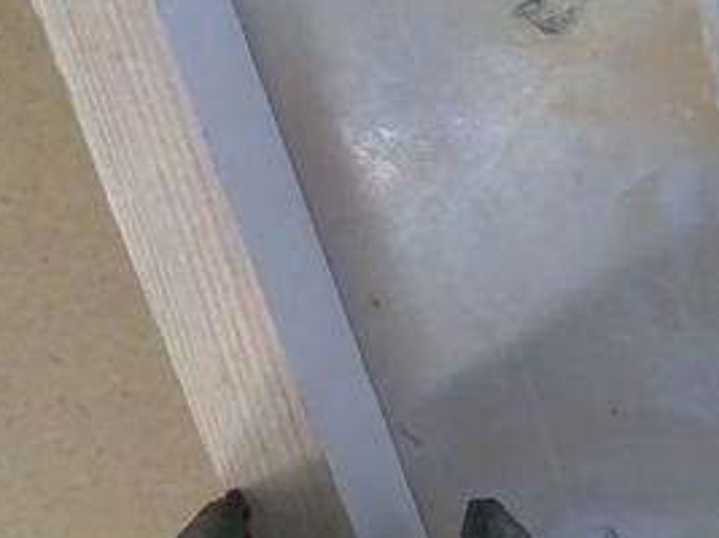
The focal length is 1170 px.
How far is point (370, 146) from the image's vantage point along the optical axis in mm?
148

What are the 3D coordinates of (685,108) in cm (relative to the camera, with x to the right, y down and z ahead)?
(3.8, -1.8, 13.5)

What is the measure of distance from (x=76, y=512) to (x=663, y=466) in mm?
81

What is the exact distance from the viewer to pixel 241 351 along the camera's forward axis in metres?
0.138

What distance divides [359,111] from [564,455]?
0.051 m

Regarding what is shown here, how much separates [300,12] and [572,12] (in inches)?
1.32

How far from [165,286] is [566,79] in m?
0.053

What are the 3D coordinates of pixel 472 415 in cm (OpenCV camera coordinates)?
(1.5, 1.9, 15.1)

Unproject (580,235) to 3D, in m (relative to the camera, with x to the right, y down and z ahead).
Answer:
(0.027, -0.004, 0.141)

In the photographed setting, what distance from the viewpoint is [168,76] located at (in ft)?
0.437

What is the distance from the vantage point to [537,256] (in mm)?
144

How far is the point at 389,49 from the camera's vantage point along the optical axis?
0.145 meters

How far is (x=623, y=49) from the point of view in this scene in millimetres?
136

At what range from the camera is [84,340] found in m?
0.156

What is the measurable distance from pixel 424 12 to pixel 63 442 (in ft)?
0.247

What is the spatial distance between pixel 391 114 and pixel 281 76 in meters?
0.015

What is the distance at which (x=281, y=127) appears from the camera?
15.1 cm

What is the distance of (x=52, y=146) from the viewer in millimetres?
151
